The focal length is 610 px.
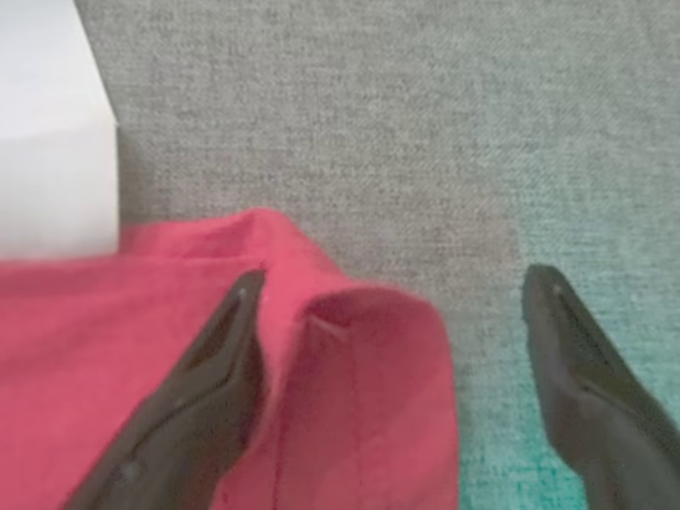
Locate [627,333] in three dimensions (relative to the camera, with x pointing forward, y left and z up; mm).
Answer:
(110, -53, -15)

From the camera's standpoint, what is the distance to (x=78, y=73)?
0.375 feet

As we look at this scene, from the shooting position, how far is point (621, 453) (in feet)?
0.231

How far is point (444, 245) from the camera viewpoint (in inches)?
4.39

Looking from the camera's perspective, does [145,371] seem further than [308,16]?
No

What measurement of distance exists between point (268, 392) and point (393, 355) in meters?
0.023

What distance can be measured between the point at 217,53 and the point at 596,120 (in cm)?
7.7

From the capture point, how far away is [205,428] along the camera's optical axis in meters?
0.076

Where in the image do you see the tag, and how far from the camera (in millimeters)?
(22, 152), 104 millimeters

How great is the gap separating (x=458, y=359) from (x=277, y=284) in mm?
35

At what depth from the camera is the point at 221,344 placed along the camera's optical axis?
0.088 m

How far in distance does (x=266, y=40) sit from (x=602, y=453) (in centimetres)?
9.5

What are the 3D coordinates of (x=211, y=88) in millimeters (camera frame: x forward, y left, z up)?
(117, 24, 31)

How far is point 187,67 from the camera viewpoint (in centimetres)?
11.8

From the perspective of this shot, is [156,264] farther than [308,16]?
No

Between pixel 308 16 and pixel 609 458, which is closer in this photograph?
pixel 609 458

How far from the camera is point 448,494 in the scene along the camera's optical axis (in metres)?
0.096

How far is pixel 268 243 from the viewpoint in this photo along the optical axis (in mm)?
106
